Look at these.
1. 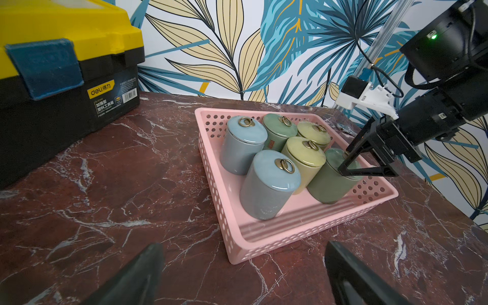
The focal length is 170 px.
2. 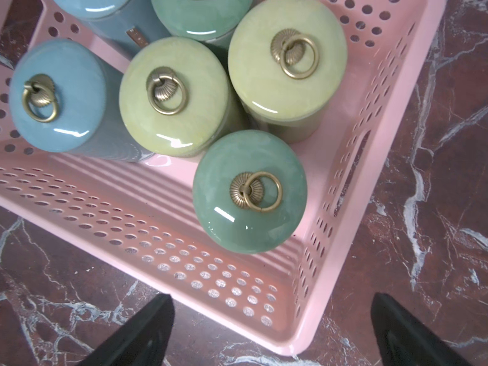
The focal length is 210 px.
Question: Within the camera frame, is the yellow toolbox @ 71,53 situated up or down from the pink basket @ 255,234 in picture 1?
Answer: Up

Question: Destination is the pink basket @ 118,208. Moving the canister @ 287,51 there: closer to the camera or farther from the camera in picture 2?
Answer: Farther

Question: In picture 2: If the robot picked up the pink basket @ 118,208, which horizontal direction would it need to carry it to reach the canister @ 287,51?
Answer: Right

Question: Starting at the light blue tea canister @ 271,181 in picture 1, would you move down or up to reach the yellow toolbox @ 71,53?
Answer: Up

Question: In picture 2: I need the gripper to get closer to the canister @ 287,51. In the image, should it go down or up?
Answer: Up

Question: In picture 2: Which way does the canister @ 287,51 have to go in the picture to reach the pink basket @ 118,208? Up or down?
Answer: Down

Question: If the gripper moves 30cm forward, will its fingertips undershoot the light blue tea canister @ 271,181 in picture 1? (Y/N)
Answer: N

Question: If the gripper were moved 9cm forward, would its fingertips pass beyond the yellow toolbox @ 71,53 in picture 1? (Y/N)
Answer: N

